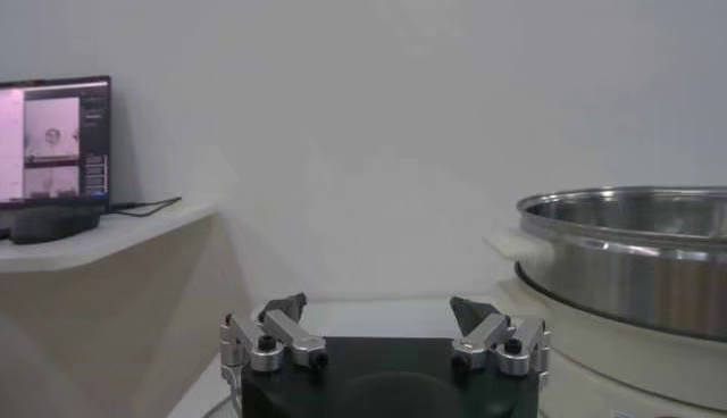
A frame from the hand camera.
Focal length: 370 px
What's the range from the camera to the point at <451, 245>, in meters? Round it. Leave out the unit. 0.69
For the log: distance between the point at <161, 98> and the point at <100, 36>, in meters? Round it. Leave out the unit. 0.15
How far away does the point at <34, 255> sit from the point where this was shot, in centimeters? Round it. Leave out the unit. 39
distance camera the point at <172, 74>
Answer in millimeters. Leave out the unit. 674
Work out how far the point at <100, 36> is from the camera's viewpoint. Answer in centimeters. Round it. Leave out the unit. 67
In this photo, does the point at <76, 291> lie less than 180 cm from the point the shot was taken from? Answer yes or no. yes
